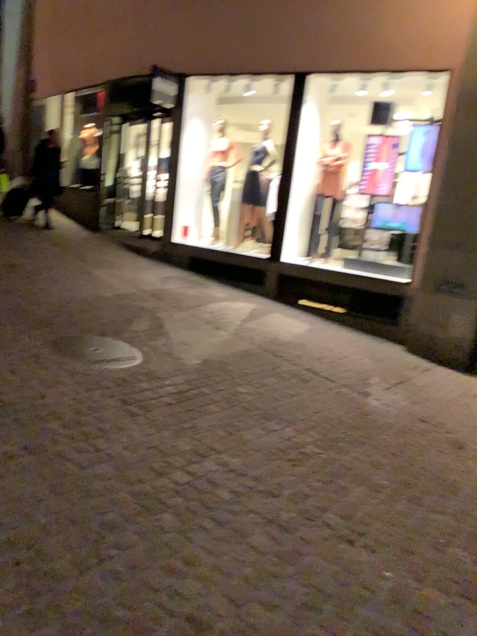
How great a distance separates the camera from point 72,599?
5.35 feet

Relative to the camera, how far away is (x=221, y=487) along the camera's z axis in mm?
2494

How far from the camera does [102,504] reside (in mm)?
2125

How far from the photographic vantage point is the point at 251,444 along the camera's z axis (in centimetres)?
305

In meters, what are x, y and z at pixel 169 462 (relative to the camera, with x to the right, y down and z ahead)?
(-0.34, 0.75, 2.60)

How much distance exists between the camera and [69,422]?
2734 mm

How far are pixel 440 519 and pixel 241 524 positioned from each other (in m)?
1.18

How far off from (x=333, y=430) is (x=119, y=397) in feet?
4.77

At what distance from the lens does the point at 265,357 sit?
16.0ft

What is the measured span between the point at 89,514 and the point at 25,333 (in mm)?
2198

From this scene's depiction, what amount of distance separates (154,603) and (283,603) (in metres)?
0.46

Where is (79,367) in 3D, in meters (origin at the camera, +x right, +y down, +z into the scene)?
(-1.06, 0.38, 3.51)

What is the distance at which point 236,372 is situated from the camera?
4258 mm

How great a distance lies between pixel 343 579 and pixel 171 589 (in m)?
0.70

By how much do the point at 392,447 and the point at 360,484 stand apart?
0.75 metres

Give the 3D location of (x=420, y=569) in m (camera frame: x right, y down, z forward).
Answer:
(0.78, 1.11, 2.26)

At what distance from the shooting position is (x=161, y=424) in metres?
3.00

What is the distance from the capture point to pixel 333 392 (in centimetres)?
439
